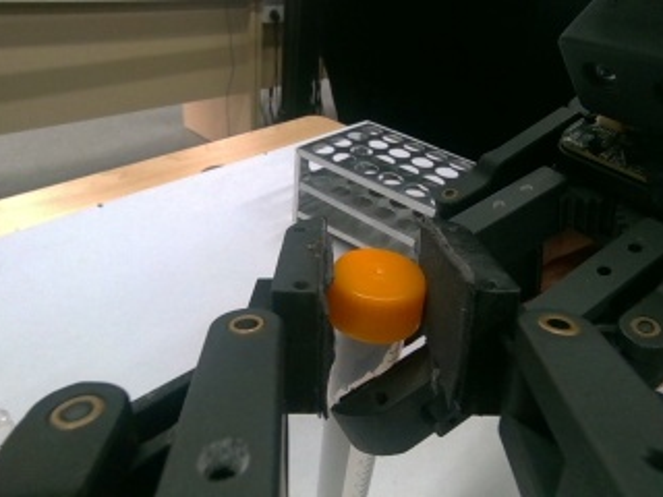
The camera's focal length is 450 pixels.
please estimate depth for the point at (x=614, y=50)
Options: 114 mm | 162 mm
114 mm
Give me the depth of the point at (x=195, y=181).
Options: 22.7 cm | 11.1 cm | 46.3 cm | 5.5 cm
46.3 cm
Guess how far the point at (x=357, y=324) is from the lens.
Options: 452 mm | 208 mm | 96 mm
96 mm
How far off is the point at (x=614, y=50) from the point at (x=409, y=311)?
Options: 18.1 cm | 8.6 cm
8.6 cm
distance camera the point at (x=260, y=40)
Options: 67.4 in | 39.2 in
67.4 in
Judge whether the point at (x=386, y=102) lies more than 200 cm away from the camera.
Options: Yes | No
No
